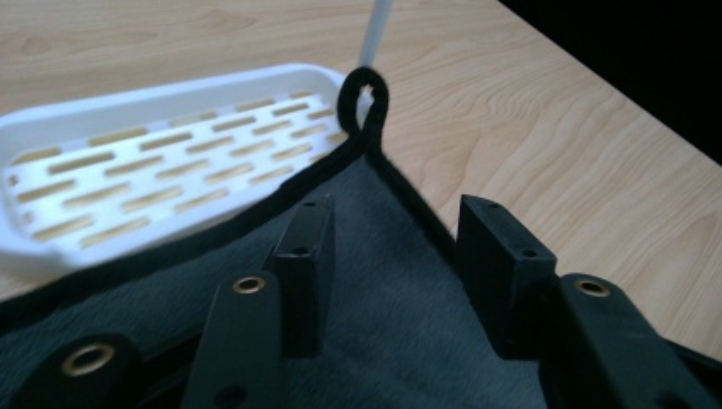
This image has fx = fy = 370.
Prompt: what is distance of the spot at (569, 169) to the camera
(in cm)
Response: 25.6 cm

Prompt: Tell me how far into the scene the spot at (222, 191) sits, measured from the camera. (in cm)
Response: 15.4 cm

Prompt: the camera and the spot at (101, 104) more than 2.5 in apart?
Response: yes

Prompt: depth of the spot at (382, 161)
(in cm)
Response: 18.1 cm

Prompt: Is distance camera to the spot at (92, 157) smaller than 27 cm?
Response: yes

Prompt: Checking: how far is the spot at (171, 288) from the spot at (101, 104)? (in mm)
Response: 89 mm

